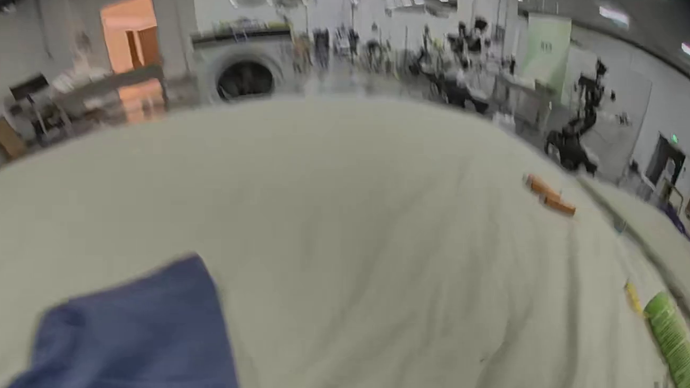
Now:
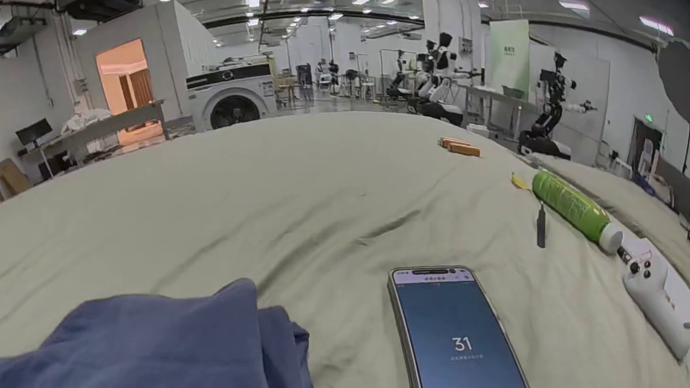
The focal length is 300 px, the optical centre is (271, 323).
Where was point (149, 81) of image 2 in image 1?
[157, 39]
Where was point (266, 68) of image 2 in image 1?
[285, 34]
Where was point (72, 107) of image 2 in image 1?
[72, 61]
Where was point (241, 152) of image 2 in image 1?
[247, 167]
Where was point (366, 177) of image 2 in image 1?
[473, 295]
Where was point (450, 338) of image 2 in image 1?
out of view
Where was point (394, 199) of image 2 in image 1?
out of view
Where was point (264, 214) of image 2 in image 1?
out of view
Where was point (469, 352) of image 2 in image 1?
out of view
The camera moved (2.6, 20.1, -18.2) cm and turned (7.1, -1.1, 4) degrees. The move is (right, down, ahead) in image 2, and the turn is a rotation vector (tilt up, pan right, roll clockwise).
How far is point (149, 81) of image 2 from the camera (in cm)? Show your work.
In image 1: (157, 39)
Lens distortion: too large to triangulate
Depth ≈ 478.5 cm
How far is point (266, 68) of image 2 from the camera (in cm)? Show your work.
In image 1: (285, 34)
Lens distortion: too large to triangulate
Depth ≈ 153.0 cm
